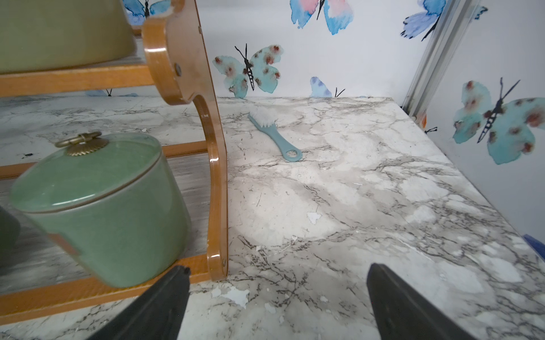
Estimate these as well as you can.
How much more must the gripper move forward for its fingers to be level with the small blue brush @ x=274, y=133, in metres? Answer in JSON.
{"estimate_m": 0.272}

